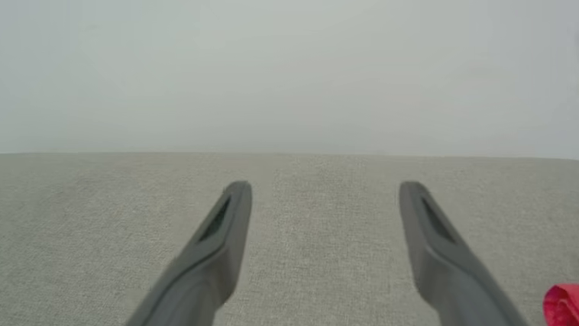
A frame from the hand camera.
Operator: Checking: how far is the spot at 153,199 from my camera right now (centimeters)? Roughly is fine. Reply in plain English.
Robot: The spot at 153,199 sits about 44 centimeters away.
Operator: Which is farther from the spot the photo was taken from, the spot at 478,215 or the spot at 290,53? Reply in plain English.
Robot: My answer is the spot at 290,53.
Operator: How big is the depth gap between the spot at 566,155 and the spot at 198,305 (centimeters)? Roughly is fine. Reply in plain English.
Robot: Close to 54 centimeters.
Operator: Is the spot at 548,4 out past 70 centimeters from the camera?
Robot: No
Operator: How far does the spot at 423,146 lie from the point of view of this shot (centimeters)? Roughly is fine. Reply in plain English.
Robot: Around 66 centimeters.
